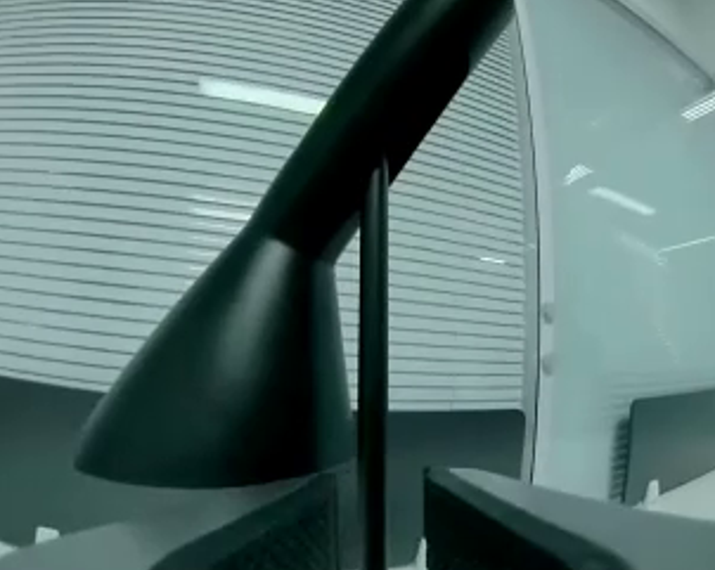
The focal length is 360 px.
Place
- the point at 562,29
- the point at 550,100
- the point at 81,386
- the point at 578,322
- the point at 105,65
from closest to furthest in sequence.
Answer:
the point at 81,386
the point at 105,65
the point at 578,322
the point at 550,100
the point at 562,29

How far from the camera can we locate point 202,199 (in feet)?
1.590

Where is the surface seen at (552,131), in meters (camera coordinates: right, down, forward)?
(0.419, -0.339, 0.682)

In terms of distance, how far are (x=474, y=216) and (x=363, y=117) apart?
1.721ft

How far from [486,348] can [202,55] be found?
681 millimetres

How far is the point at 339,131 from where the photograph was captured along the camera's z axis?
0.126m

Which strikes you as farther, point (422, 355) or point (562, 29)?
point (562, 29)

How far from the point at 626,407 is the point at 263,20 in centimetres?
105.6

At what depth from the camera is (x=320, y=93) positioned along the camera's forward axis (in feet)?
1.832

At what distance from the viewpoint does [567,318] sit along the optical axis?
614 millimetres

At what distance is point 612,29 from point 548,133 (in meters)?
0.672

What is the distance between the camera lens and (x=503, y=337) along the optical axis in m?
0.584

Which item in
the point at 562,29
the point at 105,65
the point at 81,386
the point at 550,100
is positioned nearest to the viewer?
the point at 81,386

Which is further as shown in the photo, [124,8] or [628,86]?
[628,86]

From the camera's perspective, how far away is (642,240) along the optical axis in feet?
2.344

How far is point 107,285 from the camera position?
17.06 inches

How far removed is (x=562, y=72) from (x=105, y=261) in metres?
1.019

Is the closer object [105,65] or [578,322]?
[105,65]

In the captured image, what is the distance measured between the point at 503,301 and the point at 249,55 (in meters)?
0.605

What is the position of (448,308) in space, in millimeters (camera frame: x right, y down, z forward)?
(147, 38, 563)

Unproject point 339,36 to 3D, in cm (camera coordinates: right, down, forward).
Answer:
(-3.7, -45.8, 58.7)

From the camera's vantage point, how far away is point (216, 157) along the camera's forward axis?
498 millimetres

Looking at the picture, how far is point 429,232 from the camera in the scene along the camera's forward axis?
57.4cm
